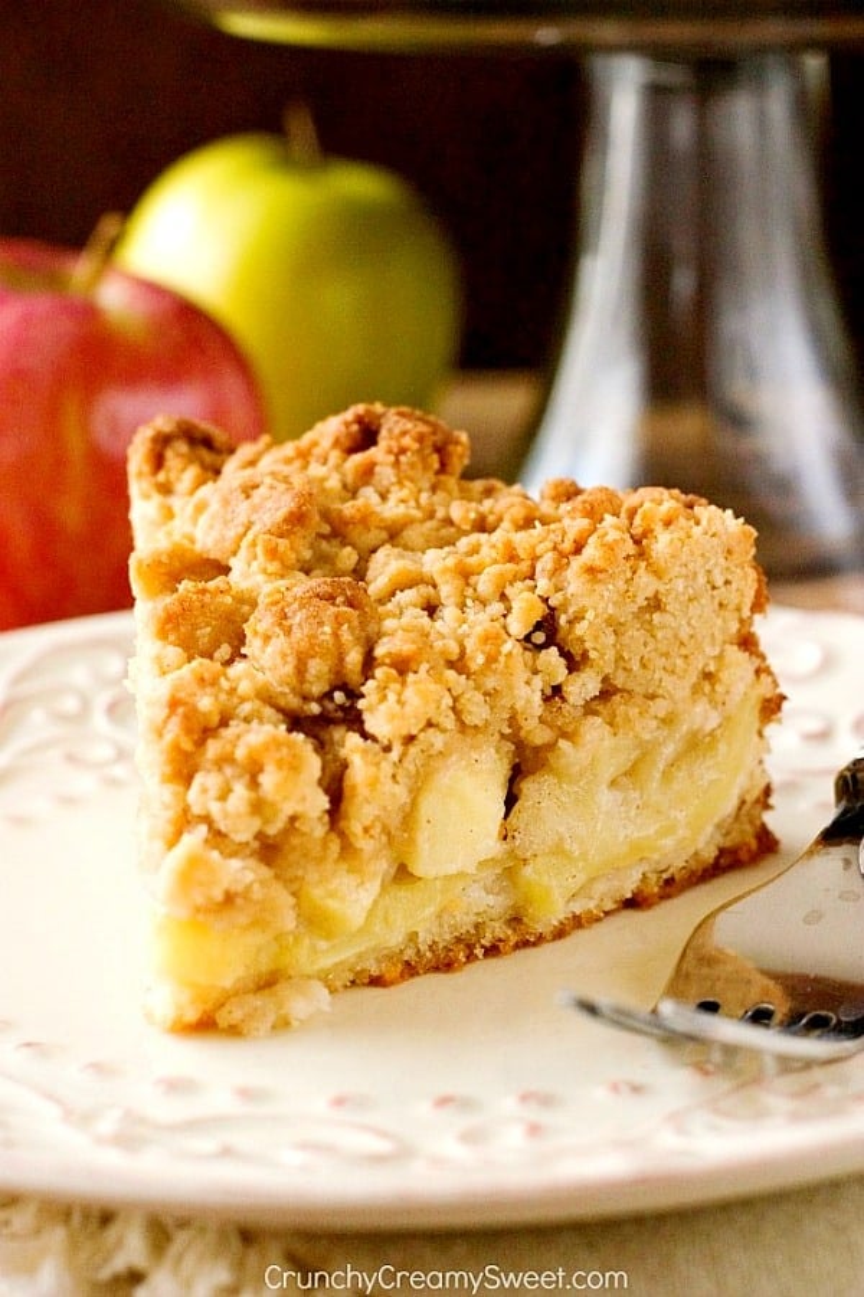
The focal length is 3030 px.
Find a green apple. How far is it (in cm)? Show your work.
Location: (306, 271)
Endpoints: (162, 176), (450, 366)
Apparent size = √((450 − 162)² + (366 − 176)²) = 345 px
True size ≈ 7.7 cm
Distance = focal length × true size / apparent size = 3030 × 7.7 / 345 = 67.6 cm
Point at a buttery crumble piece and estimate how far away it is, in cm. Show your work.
Location: (424, 710)
Endpoints: (141, 750), (763, 658)
Apparent size = √((763 − 141)² + (750 − 658)²) = 629 px
True size ≈ 9.0 cm
Distance = focal length × true size / apparent size = 3030 × 9.0 / 629 = 43.4 cm
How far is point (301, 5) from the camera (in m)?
0.556
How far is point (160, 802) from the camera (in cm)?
41.2
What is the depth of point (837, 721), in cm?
49.6
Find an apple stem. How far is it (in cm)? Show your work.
Location: (95, 254)
Endpoints: (77, 292), (117, 212)
Apparent size = √((117 − 77)² + (292 − 212)²) = 89 px
True size ≈ 1.8 cm
Distance = focal length × true size / apparent size = 3030 × 1.8 / 89 = 61.3 cm
